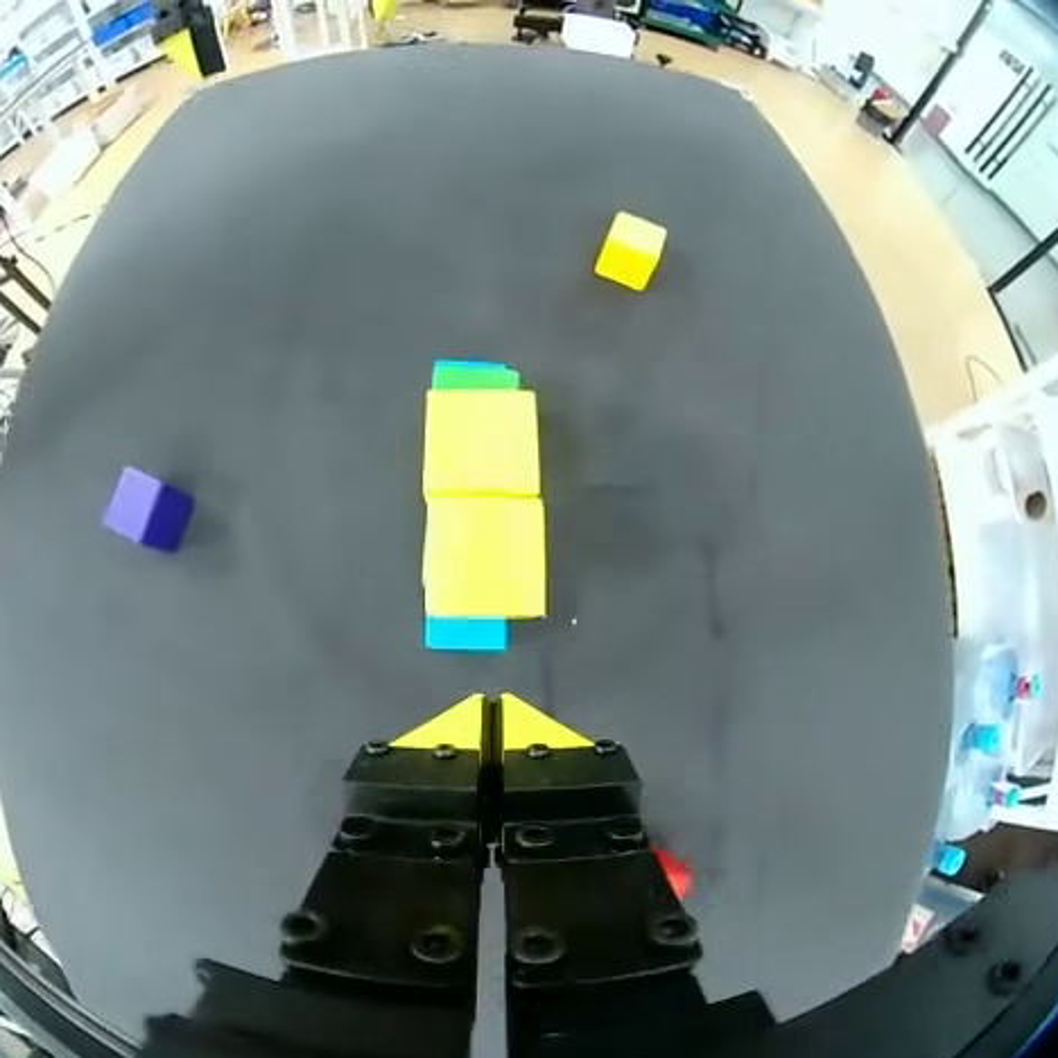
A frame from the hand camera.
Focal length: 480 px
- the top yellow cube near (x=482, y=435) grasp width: 2.9 cm
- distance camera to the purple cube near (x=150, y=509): 16.8 cm
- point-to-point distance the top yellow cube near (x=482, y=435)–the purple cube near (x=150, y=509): 15.9 cm
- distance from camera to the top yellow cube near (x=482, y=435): 12.4 cm
